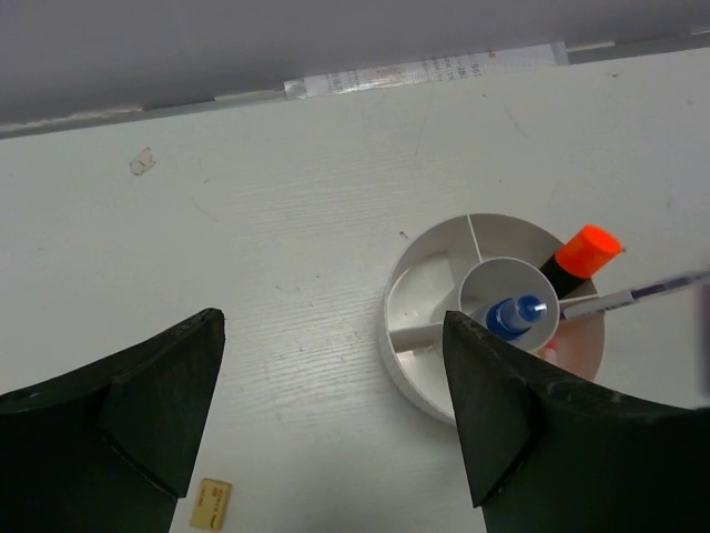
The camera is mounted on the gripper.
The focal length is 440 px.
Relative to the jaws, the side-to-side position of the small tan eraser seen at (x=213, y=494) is 9.5 centimetres to the left.
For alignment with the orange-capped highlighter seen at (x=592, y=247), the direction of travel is right.
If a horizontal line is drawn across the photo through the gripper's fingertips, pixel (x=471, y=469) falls below it.
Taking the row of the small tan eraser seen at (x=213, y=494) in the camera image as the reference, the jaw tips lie above it.
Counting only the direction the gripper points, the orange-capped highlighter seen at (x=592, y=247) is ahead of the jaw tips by 9.8 centimetres.
